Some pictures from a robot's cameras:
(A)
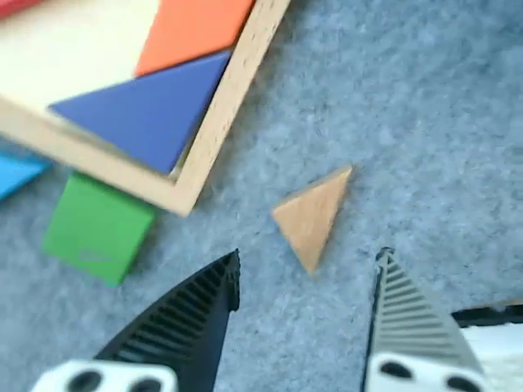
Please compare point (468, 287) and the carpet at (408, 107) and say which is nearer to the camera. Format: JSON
{"answer": "carpet at (408, 107)"}

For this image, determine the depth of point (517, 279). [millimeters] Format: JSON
{"answer_mm": 157}

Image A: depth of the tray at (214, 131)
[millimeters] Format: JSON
{"answer_mm": 130}

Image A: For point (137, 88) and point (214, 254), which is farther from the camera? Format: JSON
{"answer": "point (214, 254)"}

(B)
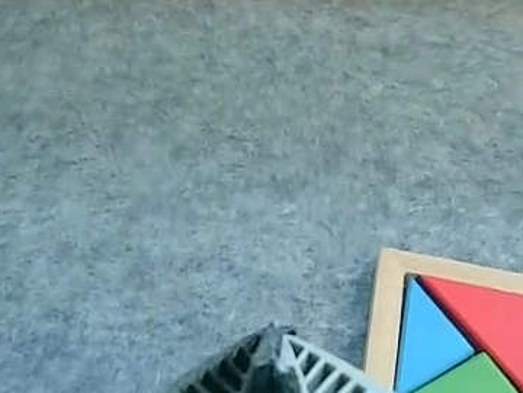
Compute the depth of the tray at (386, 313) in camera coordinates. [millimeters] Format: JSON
{"answer_mm": 218}

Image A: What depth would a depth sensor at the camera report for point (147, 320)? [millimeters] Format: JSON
{"answer_mm": 89}

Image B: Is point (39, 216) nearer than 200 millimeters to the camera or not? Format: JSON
{"answer": false}

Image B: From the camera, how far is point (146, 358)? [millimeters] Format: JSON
{"answer_mm": 214}

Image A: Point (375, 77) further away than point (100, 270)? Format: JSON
{"answer": false}

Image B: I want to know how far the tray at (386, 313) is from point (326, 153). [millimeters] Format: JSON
{"answer_mm": 85}

